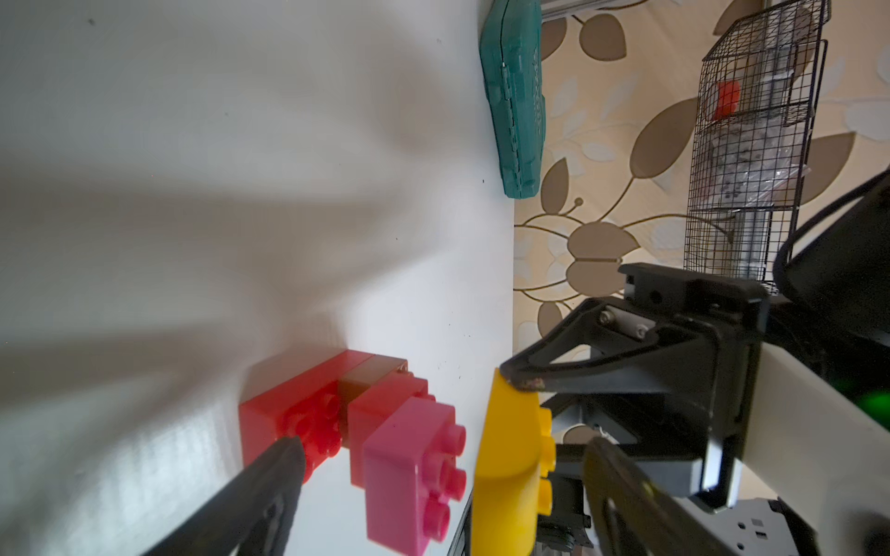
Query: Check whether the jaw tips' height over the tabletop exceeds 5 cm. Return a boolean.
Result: true
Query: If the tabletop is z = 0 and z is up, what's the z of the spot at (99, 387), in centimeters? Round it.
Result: 0 cm
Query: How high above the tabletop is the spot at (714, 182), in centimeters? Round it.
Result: 30 cm
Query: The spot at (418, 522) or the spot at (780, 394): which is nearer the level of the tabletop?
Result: the spot at (418, 522)
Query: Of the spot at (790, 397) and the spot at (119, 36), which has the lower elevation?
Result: the spot at (119, 36)
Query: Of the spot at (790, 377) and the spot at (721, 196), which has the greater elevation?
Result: the spot at (721, 196)
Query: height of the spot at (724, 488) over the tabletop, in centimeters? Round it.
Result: 18 cm
